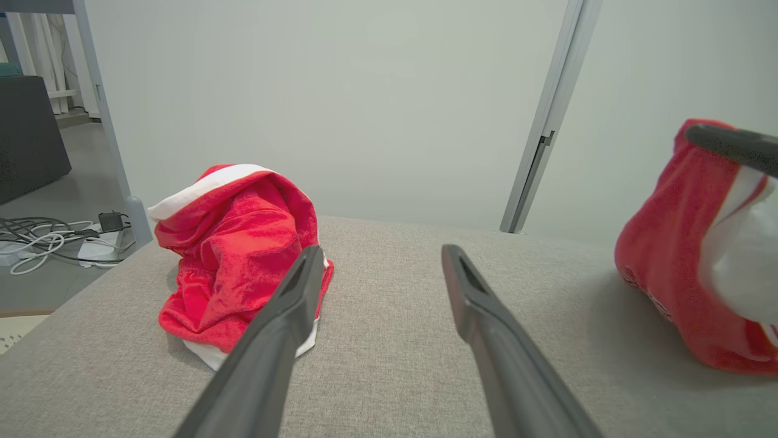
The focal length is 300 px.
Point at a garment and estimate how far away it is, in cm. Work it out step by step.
Pixel: (236, 222)
Edges: (158, 318), (276, 172)
Apparent span = √((276 - 158)² + (318 - 172)²) = 188 px
Physical span ≈ 14.0 cm
Depth = focal length × physical span / apparent span = 300 × 14.0 / 188 = 22.3 cm
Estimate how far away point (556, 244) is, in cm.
46.0
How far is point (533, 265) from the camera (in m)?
0.385
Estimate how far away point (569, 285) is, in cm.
34.9
